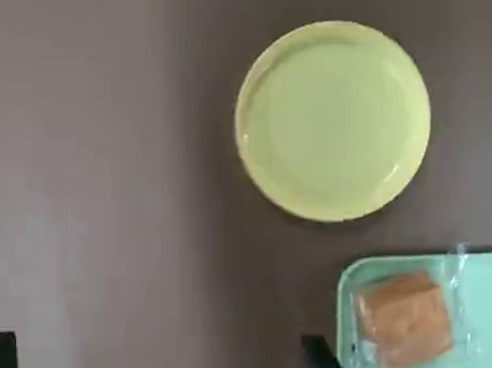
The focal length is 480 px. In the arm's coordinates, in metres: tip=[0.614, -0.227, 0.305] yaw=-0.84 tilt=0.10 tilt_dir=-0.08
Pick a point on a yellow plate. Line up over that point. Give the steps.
Yellow plate: at (331, 113)
Going straight down, the gripper lands at: (160, 219)
Offset right in the picture ≈ 0.164 m
Offset up in the picture ≈ 0.102 m
Picture right, in the arm's axes = (cos(yaw), sin(yaw)) = (cos(-0.84), sin(-0.84)) = (0.667, -0.745)
Picture up, in the arm's axes = (-sin(yaw), cos(yaw)) = (0.745, 0.667)
Move = offset right · picture right + offset up · picture up = 0.164 · (0.667, -0.745) + 0.102 · (0.745, 0.667) = (0.185, -0.054) m
Goal = tip + move = (0.614, -0.227) + (0.185, -0.054) = (0.799, -0.281) m
Length of the move = √(0.185² + (-0.054)²) = 0.193 m
Lined up before the move (within 0.02 m)? 0.193 ≥ 0.02, so no
